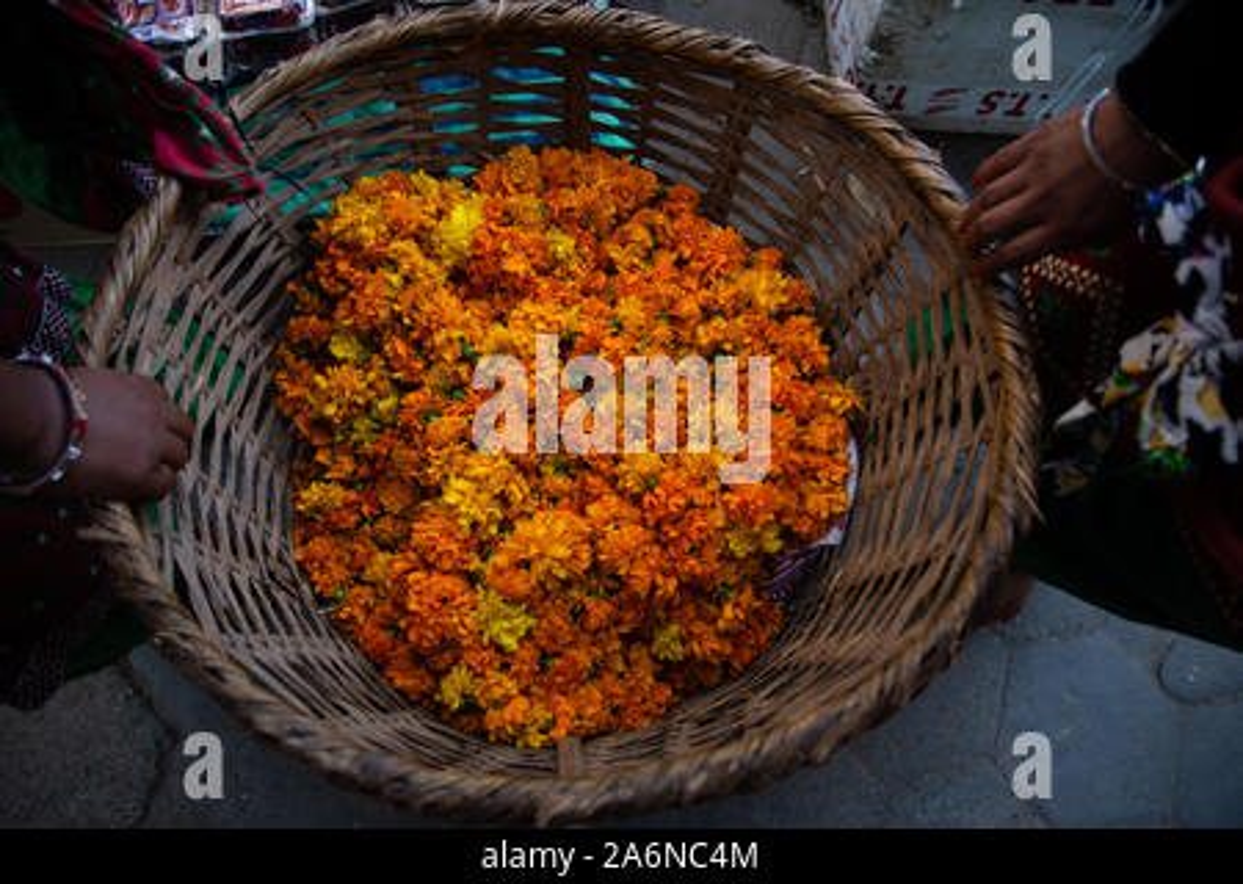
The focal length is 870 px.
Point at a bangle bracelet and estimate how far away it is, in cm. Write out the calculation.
Position in the image: (1095, 147)
Edges: (1089, 103), (1122, 189)
Size in pixels = √((1122 − 1089)² + (189 − 103)²) = 92 px
Actual size ≈ 5.4 cm
Depth = focal length × actual size ÷ size in pixels = 870 × 5.4 ÷ 92 = 51.1 cm
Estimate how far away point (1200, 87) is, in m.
0.459
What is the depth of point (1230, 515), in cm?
48.5
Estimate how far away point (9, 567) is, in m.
0.568
